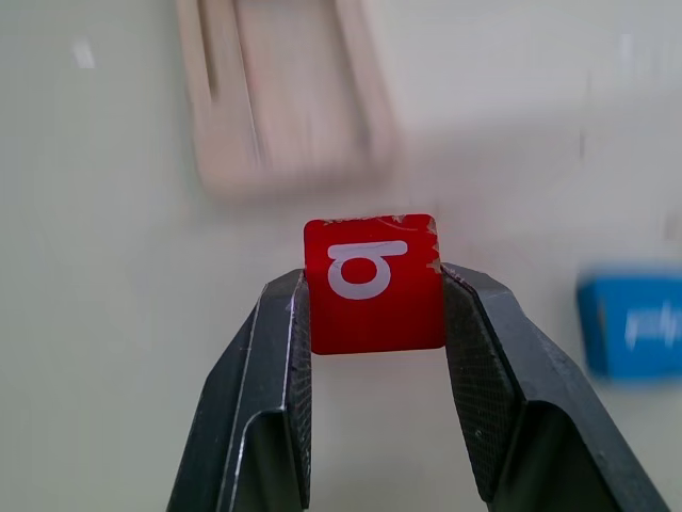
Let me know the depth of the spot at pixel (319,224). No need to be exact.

10 centimeters

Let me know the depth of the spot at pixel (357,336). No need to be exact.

10 centimeters

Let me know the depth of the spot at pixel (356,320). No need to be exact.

10 centimeters

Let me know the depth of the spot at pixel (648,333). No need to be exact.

11 centimeters

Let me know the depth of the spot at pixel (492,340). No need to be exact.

7 centimeters

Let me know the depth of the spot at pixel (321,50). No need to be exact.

14 centimeters

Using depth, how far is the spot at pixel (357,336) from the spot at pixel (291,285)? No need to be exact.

2 centimeters

